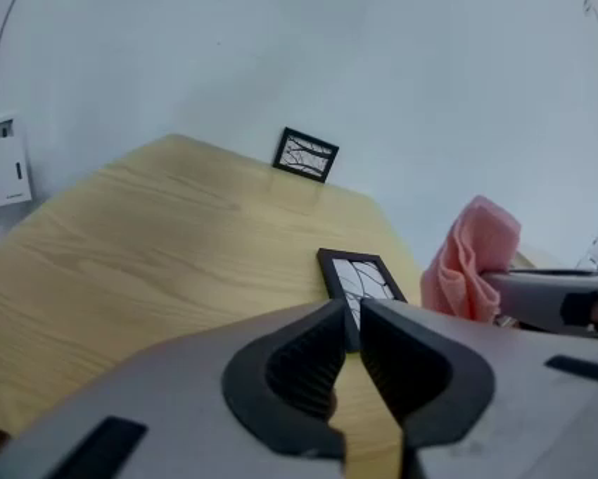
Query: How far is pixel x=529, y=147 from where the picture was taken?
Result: 18.7 inches.
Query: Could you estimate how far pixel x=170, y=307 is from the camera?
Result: 7.5 inches.
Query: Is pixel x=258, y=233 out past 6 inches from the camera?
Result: Yep.
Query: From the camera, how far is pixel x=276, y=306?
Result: 9.2 inches.
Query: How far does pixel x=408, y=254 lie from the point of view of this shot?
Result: 15.9 inches.
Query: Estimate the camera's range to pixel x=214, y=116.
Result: 18.2 inches.
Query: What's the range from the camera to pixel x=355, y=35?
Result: 13.3 inches.
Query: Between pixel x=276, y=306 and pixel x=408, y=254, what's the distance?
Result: 12.0 inches.
